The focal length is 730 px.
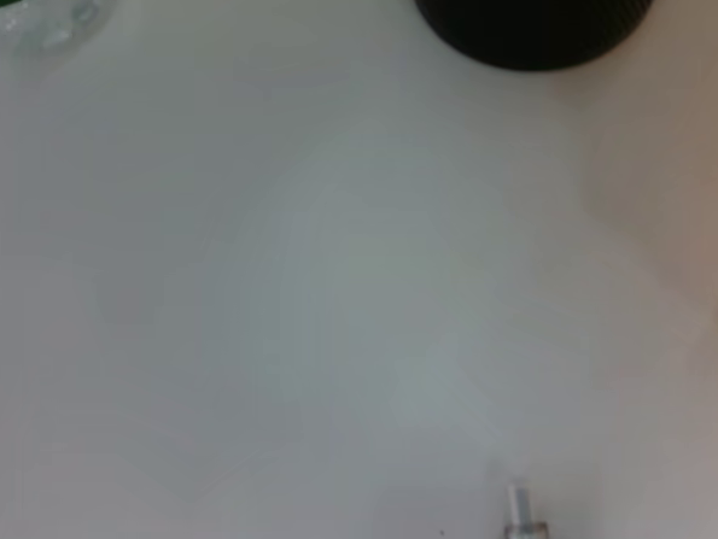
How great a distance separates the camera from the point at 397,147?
0.227 m

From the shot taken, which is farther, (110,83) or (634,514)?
(110,83)

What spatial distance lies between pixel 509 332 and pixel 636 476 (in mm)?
50

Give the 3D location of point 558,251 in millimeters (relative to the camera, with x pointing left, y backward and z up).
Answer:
(-58, -215, 5)

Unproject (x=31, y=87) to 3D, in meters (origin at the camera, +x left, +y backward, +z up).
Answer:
(0.107, -0.242, 0.060)

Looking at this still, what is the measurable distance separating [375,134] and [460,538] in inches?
4.75

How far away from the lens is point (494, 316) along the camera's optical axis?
0.210m

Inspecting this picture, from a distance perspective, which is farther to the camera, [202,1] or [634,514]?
[202,1]

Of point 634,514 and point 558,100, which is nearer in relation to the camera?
point 634,514

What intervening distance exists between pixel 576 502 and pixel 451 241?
0.079 m

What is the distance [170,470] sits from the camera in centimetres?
20.4

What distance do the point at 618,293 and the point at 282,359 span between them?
0.098m

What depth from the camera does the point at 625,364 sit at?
204 mm

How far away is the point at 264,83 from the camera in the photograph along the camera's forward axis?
0.777 feet

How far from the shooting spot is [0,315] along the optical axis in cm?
22.1

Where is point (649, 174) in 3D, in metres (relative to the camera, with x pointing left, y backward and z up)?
(-0.086, -0.219, 0.028)

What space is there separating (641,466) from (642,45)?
0.421 feet

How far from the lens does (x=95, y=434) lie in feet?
0.684

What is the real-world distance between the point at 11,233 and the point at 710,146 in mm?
214

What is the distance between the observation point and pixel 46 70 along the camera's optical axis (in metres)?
0.243

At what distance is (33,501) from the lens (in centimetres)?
20.5
